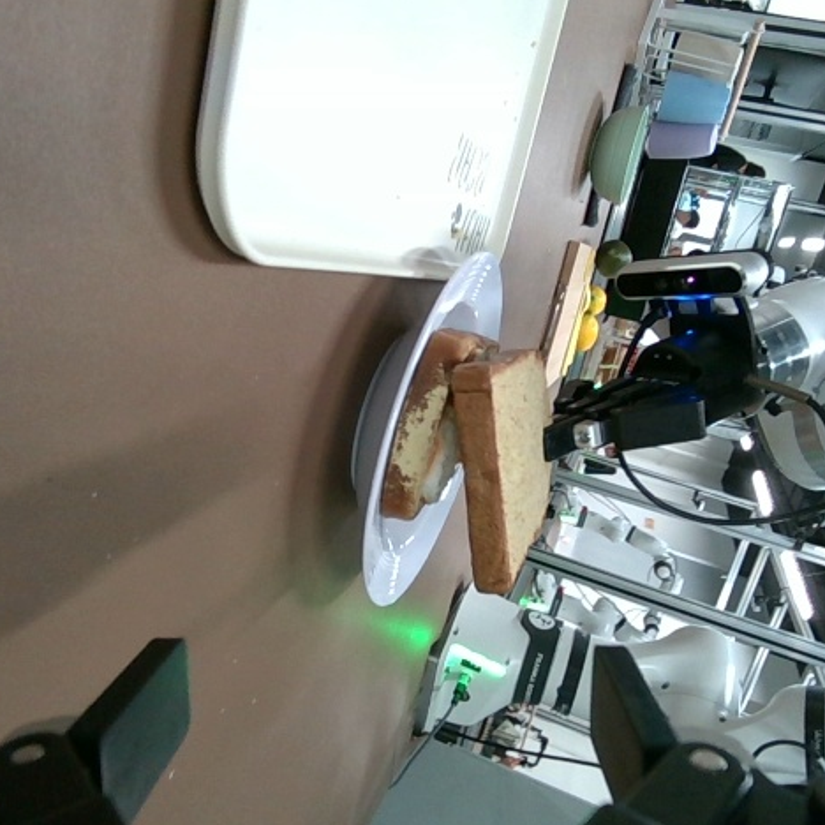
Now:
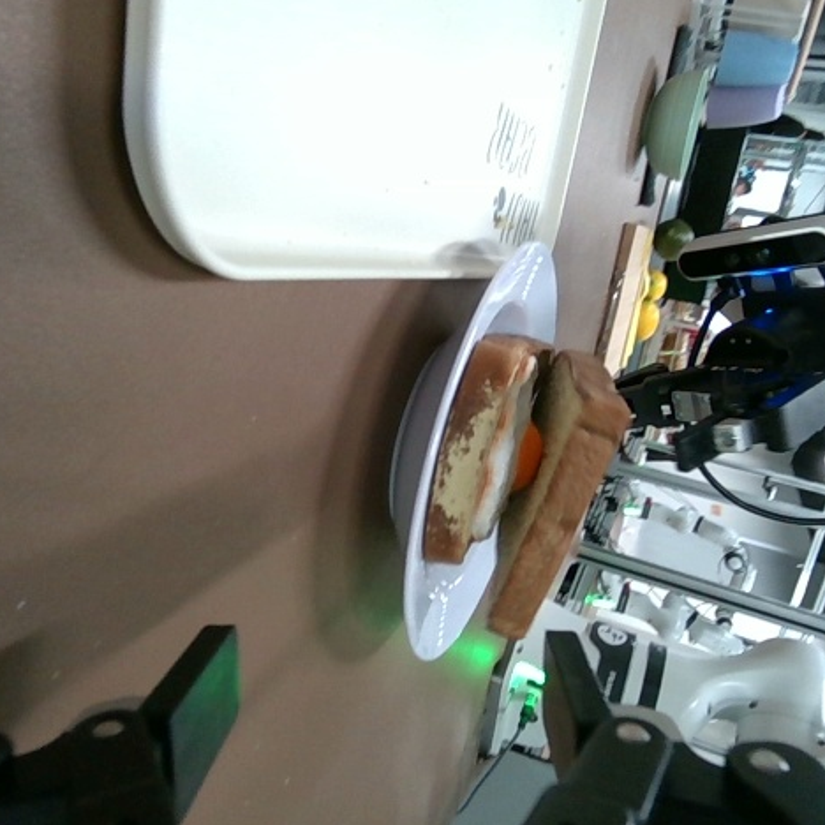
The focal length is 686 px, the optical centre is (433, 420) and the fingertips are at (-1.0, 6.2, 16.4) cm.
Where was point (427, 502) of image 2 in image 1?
[386, 462]
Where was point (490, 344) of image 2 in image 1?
[444, 334]
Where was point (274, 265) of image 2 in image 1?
[284, 255]
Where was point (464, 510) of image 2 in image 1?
[417, 470]
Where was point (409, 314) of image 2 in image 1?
[377, 307]
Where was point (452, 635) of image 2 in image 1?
[401, 586]
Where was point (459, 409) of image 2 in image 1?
[416, 386]
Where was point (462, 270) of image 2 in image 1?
[423, 272]
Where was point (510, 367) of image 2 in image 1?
[460, 354]
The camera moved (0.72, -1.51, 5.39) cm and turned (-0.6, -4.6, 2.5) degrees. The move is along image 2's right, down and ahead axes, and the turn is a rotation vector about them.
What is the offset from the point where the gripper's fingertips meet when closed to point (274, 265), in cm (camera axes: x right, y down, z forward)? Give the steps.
Match in image 1: (284, 255)
Lens distortion: small
Corrected for the turn = (284, 255) rotated by (0.6, 4.6, -2.5) degrees = (333, 255)
Disparity in x = 333 − 274 = 59 px
Pixels from centre = 333 − 433 = -100 px
Depth = (focal length × move right − pixels from centre × move ahead) ÷ disparity = (686 × 0.72 − (-100) × 5.39) ÷ 59 = (493.92 − (-539)) ÷ 59 = 1032.92 ÷ 59 = 17.5 cm
Right of the camera = (x − centre x) × depth ÷ focal length = (274 − 433) × 17.5 ÷ 686 = -4.1 cm
Down from the camera = (y − centre y) × depth ÷ focal length = (265 − 420) × 17.5 ÷ 686 = -4.0 cm
Offset = (right, down, depth) − fingertips = (-4.1, -4.0, 17.5) − (-1.0, 6.2, 16.4) = (-3.1, -10.2, 1.1) cm
Would closing now pinch that exact spot? no
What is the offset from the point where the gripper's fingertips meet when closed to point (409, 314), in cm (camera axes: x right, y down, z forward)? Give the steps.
Match in image 1: (377, 307)
Lens distortion: small
Corrected for the turn = (377, 307) rotated by (0.6, 4.6, -2.5) degrees = (427, 301)
Disparity in x = 427 − 409 = 18 px
Pixels from centre = 427 − 433 = -6 px
Depth = (focal length × move right − pixels from centre × move ahead) ÷ disparity = (686 × 0.72 − (-6) × 5.39) ÷ 18 = (493.92 − (-32.34)) ÷ 18 = 526.26 ÷ 18 = 29.2 cm
Right of the camera = (x − centre x) × depth ÷ focal length = (409 − 433) × 29.2 ÷ 686 = -1.0 cm
Down from the camera = (y − centre y) × depth ÷ focal length = (314 − 420) × 29.2 ÷ 686 = -4.5 cm
Offset = (right, down, depth) − fingertips = (-1.0, -4.5, 29.2) − (-1.0, 6.2, 16.4) = (0.0, -10.7, 12.8) cm
Would closing now pinch that exact spot? no
